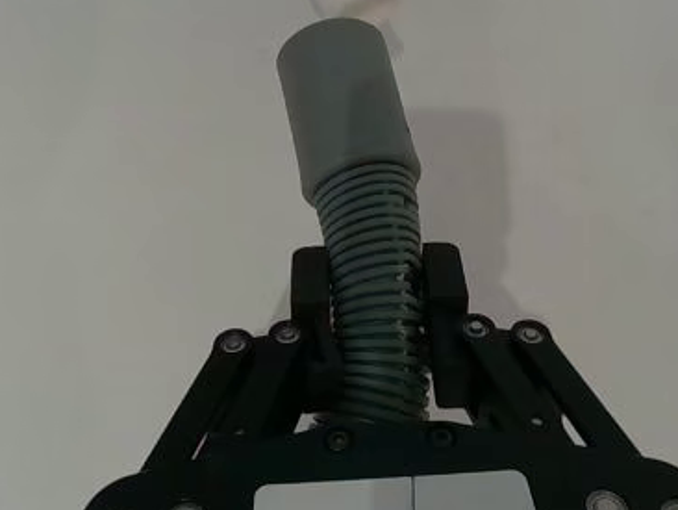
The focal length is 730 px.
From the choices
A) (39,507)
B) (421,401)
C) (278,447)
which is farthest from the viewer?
(39,507)

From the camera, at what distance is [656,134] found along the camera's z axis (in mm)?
234

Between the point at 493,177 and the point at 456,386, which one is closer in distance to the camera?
the point at 456,386

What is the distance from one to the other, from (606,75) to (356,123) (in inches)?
4.53

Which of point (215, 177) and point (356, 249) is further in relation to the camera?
point (215, 177)

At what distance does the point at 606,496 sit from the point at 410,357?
0.055 meters

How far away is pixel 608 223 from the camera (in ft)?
0.745

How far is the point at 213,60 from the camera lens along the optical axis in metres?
0.262

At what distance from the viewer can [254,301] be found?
0.763ft

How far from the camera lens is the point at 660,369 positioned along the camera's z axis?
0.213m

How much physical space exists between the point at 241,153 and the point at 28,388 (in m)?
0.102

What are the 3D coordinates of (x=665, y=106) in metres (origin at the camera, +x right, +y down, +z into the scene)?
(0.108, -0.049, 0.237)

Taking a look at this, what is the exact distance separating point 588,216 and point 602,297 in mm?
26

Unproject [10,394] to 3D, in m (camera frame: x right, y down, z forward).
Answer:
(-0.104, 0.044, 0.234)

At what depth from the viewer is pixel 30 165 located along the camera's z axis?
0.258 metres

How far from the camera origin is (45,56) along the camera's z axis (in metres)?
0.271

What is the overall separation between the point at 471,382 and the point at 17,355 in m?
0.156

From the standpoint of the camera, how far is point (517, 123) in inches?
9.48

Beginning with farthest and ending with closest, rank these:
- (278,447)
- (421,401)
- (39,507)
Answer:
(39,507) > (421,401) > (278,447)

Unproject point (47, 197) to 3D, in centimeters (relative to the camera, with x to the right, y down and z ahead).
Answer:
(-10.2, -2.0, 25.3)

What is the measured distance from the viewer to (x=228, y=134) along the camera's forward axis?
25.2cm

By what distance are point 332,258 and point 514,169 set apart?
0.094 m
